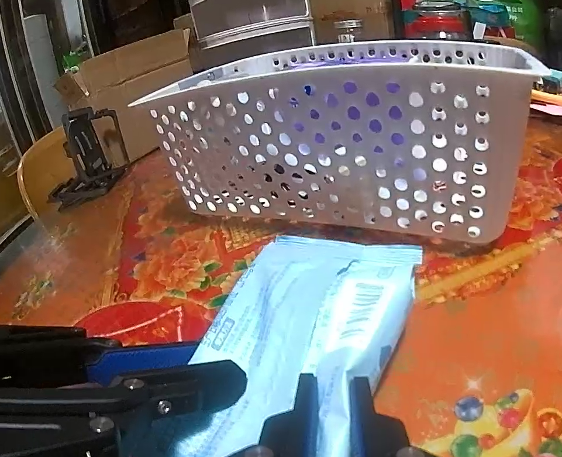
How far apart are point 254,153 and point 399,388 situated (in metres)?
0.172

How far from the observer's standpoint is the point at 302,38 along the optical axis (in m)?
0.651

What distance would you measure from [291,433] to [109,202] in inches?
17.87

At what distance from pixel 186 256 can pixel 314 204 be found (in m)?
0.116

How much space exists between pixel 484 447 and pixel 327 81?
7.67 inches

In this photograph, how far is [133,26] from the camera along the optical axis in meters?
1.023

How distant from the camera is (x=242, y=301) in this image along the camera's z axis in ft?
0.553

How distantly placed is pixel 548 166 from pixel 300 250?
30.4 cm

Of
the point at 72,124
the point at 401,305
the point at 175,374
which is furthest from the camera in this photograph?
the point at 72,124

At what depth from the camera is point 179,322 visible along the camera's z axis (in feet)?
0.741

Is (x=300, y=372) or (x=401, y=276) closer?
(x=300, y=372)

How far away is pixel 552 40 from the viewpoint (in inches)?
29.38

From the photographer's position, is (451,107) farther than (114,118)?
No

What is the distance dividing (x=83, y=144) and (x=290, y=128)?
1.317 feet

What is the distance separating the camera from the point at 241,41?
621 millimetres

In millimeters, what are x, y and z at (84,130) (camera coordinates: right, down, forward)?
(-301, -159, 477)

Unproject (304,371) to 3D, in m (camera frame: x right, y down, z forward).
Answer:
(0.008, 0.053, 0.127)

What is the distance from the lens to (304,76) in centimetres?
18.7

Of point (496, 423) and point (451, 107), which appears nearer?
point (496, 423)

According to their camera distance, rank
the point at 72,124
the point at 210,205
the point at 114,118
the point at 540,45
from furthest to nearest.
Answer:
the point at 540,45 → the point at 114,118 → the point at 72,124 → the point at 210,205

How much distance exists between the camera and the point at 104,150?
1.749ft

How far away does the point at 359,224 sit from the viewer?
0.801 ft

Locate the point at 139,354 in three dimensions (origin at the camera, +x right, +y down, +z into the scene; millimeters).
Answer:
(-62, 51, 139)
